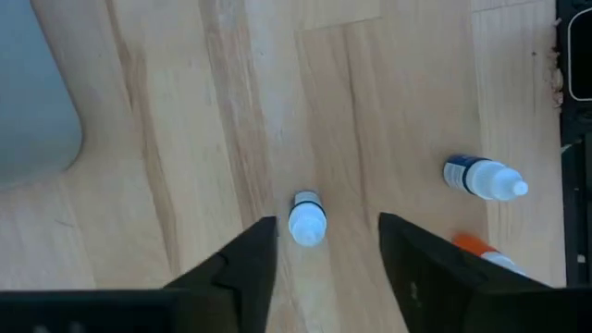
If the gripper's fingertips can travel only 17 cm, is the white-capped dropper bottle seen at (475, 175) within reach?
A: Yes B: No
A

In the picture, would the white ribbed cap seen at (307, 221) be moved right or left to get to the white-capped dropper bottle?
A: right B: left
A

